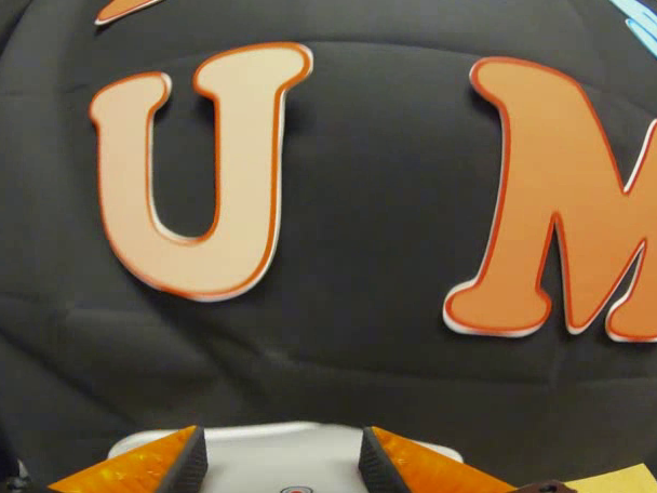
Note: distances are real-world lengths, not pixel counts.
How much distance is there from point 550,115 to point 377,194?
0.211 metres

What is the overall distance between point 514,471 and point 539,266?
379 millimetres

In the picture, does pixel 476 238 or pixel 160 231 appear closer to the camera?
pixel 476 238

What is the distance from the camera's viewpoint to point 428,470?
98 mm

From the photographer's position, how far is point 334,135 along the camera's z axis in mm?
323

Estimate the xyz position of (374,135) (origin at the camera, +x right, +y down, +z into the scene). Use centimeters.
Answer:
(4.6, -12.1, 31.7)

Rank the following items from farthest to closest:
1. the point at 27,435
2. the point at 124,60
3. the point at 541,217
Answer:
1. the point at 27,435
2. the point at 124,60
3. the point at 541,217

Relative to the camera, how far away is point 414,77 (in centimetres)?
30.2

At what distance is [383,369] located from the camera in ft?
1.164

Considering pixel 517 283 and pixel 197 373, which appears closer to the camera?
pixel 517 283

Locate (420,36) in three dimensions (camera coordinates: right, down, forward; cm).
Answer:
(10.7, -25.5, 29.6)

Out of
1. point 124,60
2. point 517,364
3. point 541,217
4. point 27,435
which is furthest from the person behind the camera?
point 27,435

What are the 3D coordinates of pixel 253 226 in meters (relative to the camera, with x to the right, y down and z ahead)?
(-0.076, -0.024, 0.346)

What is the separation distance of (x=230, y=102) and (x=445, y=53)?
0.233m

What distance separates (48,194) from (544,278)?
664mm

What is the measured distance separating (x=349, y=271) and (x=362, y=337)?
8.2 centimetres

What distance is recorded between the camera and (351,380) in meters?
0.365

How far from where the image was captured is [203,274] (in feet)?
1.209

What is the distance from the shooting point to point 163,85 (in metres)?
0.352

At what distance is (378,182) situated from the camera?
0.323 metres

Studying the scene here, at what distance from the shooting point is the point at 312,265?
34.7 cm

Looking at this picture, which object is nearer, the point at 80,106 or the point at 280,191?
the point at 280,191

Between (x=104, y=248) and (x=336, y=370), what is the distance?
0.367m
